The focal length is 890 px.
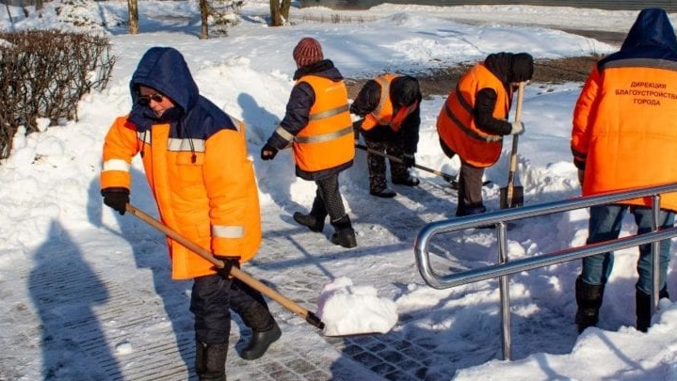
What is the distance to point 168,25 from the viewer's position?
32.9 metres

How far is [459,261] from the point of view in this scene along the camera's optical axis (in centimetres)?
683

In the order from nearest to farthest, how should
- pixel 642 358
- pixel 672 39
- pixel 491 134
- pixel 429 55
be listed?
pixel 642 358 → pixel 672 39 → pixel 491 134 → pixel 429 55

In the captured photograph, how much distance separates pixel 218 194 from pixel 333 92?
2.79 metres

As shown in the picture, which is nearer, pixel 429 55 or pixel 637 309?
pixel 637 309

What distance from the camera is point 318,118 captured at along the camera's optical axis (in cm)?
707

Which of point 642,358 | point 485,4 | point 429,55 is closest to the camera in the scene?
point 642,358

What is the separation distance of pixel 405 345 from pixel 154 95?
204cm

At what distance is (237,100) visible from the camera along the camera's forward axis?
996 centimetres

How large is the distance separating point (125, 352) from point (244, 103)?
5071mm

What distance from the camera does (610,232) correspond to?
4.78m

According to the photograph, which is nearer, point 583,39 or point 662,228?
point 662,228

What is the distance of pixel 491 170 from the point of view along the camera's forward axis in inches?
349

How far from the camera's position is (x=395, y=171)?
29.6 feet

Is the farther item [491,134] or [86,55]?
[86,55]

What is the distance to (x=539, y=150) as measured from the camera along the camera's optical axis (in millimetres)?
8587

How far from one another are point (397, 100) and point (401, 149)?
61 centimetres

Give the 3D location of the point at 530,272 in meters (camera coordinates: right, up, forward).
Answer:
(1.29, -0.55, 5.93)

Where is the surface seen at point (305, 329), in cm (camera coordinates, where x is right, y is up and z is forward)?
(-20, -87, 550)

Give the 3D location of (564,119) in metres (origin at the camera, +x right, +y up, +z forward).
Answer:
(2.62, 0.82, 10.21)

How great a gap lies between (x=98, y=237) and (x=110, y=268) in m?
0.84

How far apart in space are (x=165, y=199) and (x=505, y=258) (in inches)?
68.5

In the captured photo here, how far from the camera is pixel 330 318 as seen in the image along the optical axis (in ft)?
17.0
